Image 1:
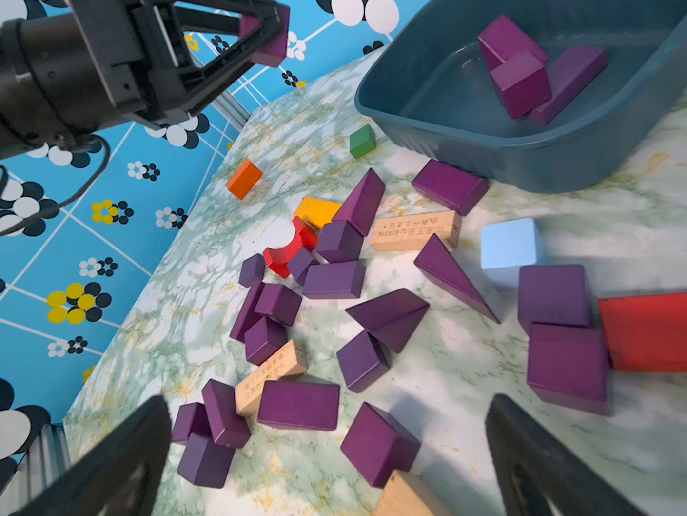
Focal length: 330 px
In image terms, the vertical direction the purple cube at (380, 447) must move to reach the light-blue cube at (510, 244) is up.
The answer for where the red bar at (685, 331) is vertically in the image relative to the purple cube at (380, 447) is up.
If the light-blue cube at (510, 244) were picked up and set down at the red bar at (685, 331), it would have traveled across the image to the right.
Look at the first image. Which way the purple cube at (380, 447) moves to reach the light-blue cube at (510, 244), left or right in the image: right.
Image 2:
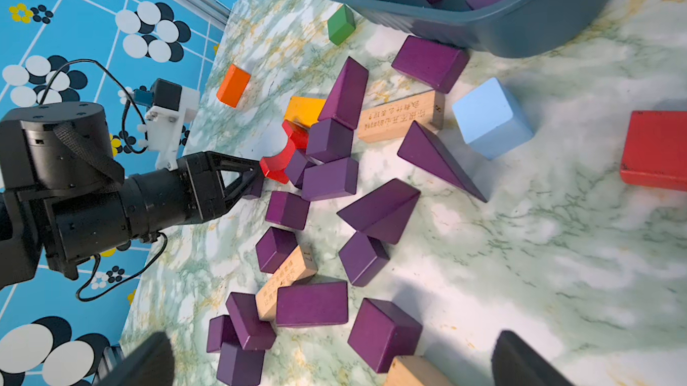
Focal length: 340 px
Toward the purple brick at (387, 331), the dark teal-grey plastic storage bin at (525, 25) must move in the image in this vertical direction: down.
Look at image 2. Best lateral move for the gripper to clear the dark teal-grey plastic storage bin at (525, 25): left.
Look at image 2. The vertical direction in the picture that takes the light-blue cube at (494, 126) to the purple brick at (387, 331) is down.
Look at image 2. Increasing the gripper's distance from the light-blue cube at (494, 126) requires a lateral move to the left.
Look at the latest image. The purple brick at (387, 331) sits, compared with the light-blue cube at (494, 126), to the left in the photo.
